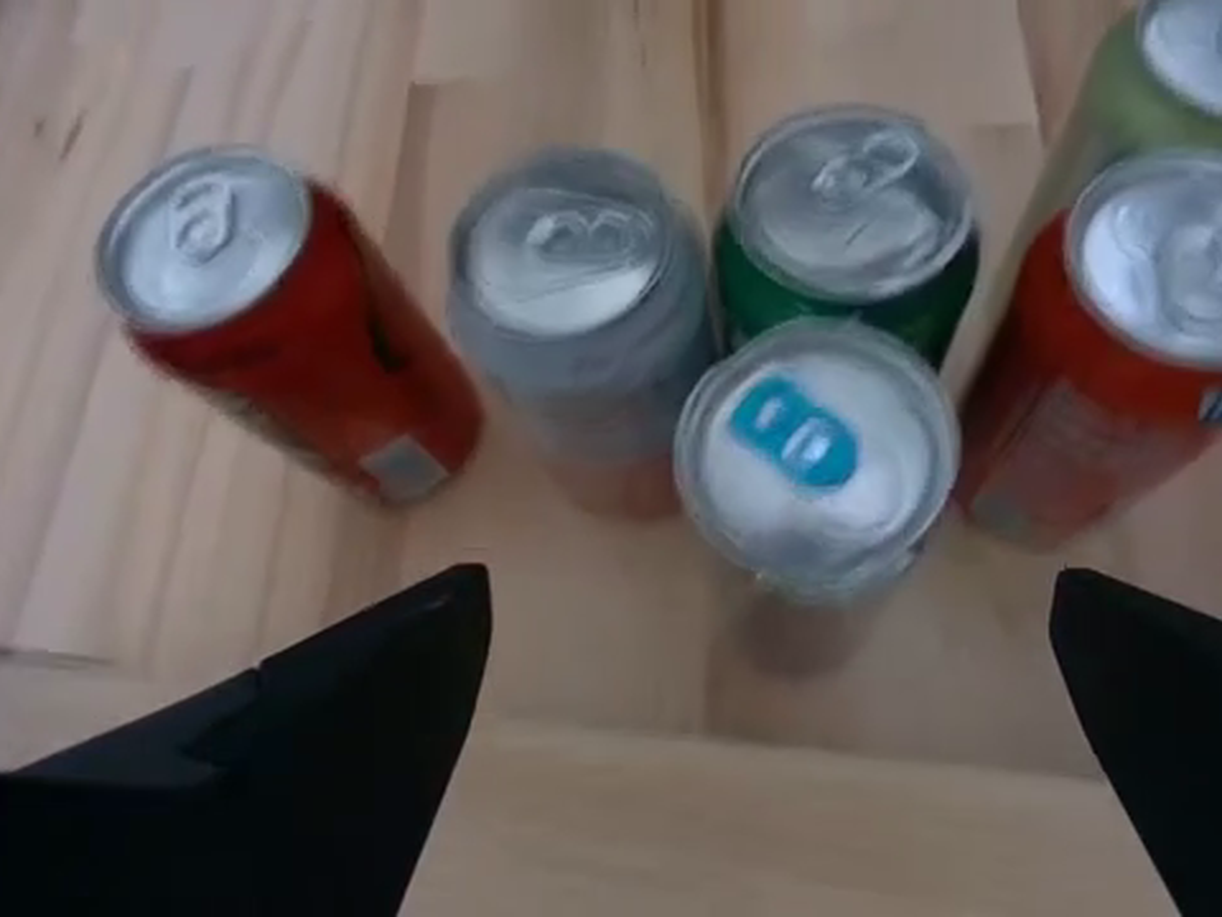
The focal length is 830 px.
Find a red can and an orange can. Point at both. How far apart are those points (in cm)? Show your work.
Red can: pixel (268, 304), depth: about 19.9 cm
Orange can: pixel (1149, 322), depth: about 17.3 cm
Offset across the image: about 20.0 cm
Depth offset = 19.9 - 17.3 = 2.6 cm
Total distance = sqrt(offset across the image^2 + depth offset^2) = sqrt(20.0^2 + 2.6^2) = 20.2 cm
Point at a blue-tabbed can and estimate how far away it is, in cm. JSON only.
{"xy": [813, 459], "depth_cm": 15.6}
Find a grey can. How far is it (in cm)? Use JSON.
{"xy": [579, 281], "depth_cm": 19.2}
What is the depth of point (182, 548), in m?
0.305
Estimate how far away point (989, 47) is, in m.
0.362
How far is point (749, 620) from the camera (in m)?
0.278
